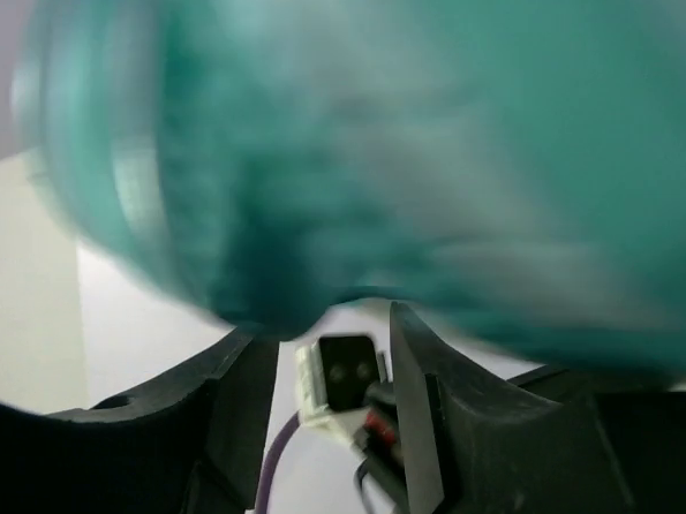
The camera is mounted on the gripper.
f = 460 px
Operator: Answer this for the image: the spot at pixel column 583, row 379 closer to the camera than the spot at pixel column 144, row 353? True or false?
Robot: true
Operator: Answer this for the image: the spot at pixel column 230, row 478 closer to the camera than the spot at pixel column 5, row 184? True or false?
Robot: true
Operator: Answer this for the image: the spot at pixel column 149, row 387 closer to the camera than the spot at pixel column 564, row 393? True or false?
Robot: true
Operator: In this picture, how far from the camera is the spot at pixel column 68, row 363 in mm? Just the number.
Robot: 928
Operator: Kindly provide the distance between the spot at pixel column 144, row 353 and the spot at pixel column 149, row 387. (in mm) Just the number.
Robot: 861
